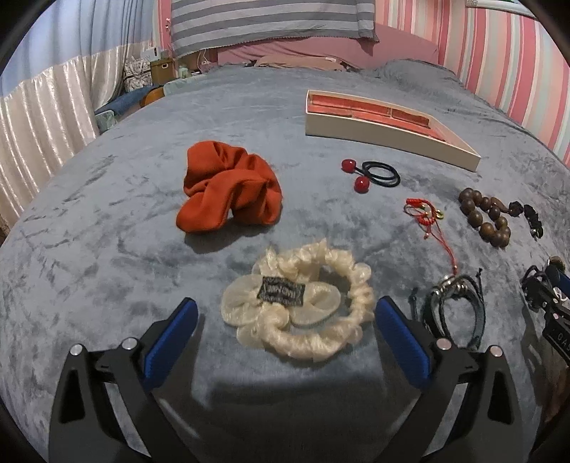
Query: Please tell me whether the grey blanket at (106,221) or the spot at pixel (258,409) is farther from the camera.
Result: the grey blanket at (106,221)
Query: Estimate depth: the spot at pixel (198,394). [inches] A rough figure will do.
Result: about 3 in
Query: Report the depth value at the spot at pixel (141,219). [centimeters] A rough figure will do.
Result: about 18 cm
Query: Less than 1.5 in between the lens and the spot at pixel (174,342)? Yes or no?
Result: no
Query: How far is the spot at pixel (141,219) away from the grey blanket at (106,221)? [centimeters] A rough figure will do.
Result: about 5 cm
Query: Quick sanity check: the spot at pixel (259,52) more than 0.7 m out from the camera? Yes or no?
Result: yes
